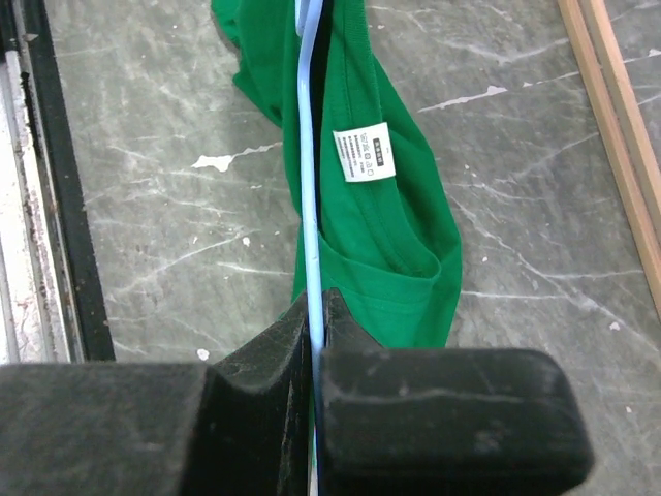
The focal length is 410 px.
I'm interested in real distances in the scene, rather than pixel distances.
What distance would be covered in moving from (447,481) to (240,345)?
35.0 centimetres

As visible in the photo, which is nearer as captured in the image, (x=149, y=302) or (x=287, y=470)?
(x=287, y=470)

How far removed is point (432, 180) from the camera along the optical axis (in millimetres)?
343

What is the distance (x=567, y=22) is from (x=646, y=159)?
6.93 inches

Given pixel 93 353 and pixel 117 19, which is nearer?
pixel 93 353

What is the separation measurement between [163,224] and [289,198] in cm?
11.8

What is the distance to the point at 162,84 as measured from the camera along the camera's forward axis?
39.5cm

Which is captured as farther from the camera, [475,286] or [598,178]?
[598,178]

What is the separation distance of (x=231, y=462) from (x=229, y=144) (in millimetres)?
380

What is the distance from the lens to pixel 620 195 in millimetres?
408

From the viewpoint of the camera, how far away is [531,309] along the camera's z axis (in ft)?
1.258

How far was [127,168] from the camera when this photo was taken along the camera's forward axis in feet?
1.241

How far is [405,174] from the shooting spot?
340mm

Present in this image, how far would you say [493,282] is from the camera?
15.16 inches

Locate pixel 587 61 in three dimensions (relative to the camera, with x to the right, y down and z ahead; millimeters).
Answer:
(259, -191, 418)

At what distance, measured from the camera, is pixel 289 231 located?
37.9 centimetres

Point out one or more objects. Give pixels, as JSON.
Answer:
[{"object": "shirt", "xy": [387, 238]}, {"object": "hanger wire", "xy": [305, 155]}]

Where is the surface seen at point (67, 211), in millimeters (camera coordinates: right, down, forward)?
(-252, -31, 375)
